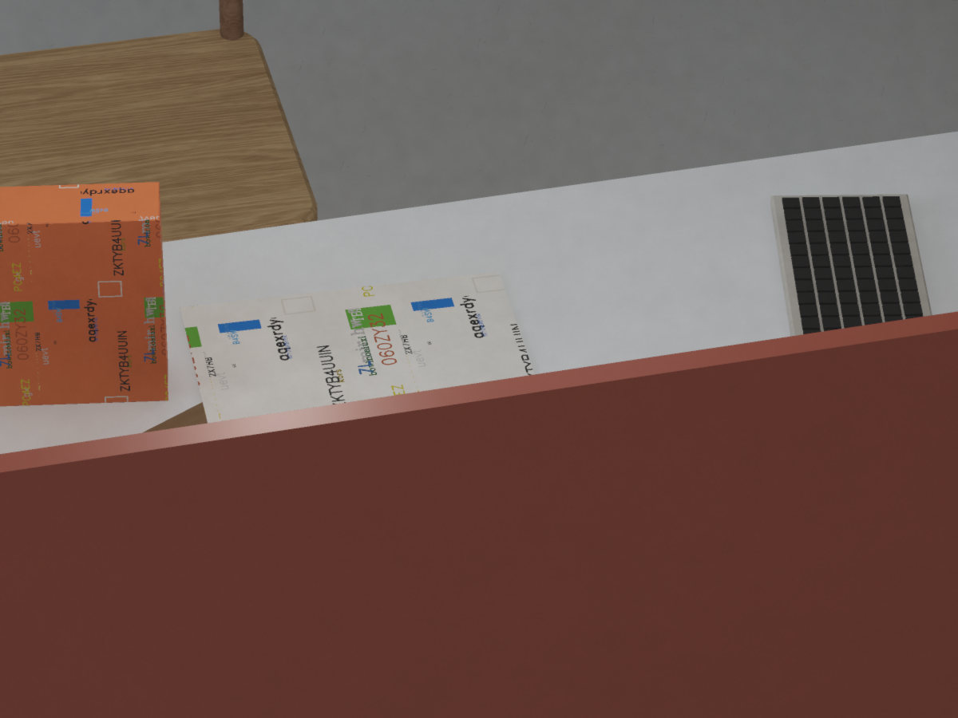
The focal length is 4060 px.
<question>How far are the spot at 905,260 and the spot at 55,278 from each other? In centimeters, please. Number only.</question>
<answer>80</answer>
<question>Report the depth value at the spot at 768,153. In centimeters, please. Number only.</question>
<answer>543</answer>
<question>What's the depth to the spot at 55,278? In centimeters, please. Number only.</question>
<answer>351</answer>
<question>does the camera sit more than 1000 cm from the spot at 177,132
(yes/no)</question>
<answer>No.</answer>
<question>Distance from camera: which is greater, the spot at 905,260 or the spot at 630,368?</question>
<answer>spot at 905,260</answer>
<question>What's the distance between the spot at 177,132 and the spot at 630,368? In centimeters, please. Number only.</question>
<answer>186</answer>
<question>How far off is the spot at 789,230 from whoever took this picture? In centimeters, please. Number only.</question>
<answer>379</answer>
